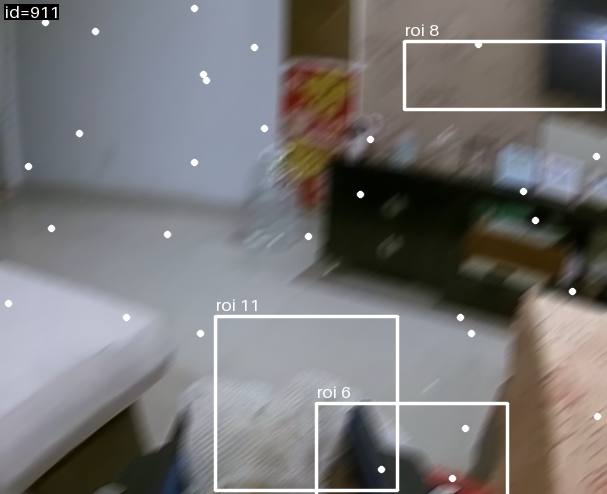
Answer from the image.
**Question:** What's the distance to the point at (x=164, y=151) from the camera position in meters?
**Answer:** 2.30 metres

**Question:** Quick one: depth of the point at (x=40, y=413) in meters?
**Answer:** 0.29 metres

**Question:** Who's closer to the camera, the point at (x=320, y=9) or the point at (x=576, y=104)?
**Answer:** the point at (x=576, y=104)

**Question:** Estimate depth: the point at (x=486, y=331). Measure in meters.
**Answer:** 1.29 metres

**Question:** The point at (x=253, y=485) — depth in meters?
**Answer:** 0.09 metres

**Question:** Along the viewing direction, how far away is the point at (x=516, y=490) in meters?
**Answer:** 0.33 metres

